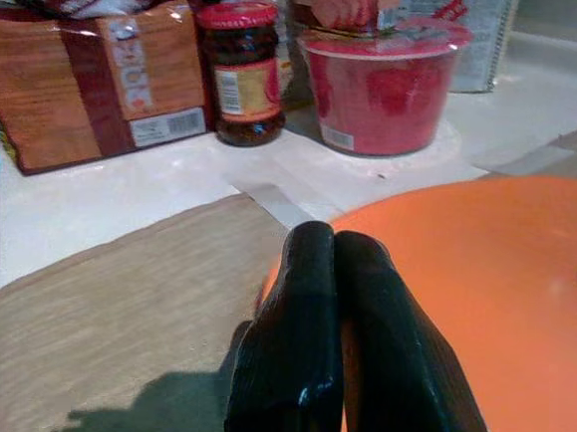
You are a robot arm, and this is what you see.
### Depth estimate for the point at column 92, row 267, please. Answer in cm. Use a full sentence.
The z-distance from the camera to the point at column 92, row 267 is 23.9 centimeters.

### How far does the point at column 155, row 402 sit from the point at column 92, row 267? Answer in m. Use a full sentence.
As the crow flies, the point at column 92, row 267 to the point at column 155, row 402 is 0.104 meters.

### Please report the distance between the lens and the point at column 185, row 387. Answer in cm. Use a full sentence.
The point at column 185, row 387 sits 17.3 centimeters from the camera.

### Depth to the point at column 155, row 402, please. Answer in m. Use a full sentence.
From where the picture was taken, the point at column 155, row 402 is about 0.169 meters away.

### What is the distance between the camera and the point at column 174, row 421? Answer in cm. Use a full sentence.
The camera is separated from the point at column 174, row 421 by 16.2 centimeters.

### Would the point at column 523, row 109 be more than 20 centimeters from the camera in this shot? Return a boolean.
True

